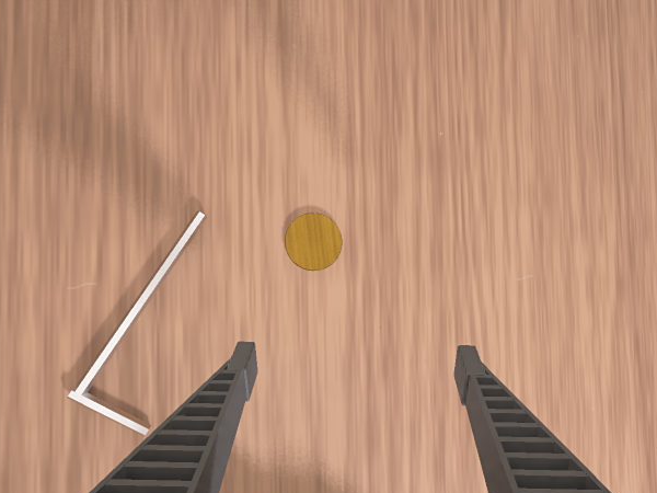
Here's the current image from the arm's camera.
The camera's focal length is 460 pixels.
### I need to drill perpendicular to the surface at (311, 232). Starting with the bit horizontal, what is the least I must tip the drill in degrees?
around 90°

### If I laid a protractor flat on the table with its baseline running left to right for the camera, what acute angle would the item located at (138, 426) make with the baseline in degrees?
around 58°

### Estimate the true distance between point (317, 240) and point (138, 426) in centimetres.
around 9.9cm

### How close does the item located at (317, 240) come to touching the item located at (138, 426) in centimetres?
around 3.2cm

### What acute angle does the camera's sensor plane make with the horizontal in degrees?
around 15°

